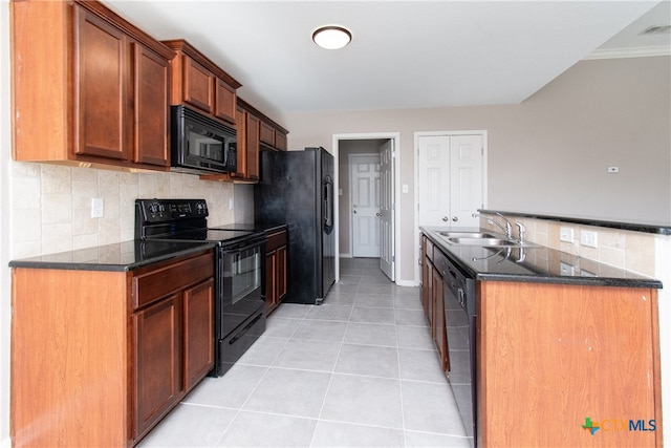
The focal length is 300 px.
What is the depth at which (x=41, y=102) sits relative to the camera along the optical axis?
4.33 ft

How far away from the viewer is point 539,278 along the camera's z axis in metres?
1.16

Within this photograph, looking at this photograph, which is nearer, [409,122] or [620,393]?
[620,393]

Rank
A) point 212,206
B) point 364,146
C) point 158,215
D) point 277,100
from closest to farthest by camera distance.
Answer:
point 158,215 → point 212,206 → point 277,100 → point 364,146

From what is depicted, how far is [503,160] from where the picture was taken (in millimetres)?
3938

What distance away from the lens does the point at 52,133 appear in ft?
4.28

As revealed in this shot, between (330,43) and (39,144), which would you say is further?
(330,43)

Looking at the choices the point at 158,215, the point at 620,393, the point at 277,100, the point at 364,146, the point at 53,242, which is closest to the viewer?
the point at 620,393

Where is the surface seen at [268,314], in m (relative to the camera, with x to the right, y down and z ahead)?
(-0.65, 0.88, 2.89)

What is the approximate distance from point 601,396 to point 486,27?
91.2 inches

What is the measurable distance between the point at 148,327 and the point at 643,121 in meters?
5.46

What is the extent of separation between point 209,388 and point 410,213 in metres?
3.15

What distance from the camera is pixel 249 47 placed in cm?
240

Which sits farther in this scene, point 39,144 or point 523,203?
point 523,203

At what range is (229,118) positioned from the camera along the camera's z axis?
2459 millimetres

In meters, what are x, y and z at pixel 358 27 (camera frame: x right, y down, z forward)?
(0.16, -1.41, 2.14)

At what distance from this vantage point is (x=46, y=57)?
1.31m

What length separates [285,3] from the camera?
1878mm

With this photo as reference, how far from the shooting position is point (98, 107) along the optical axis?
142cm

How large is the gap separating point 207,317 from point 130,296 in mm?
636

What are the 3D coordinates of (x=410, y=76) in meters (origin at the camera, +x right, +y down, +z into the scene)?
(0.75, -1.48, 2.99)

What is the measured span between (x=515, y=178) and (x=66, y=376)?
4594 mm

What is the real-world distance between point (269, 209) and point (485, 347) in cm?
264
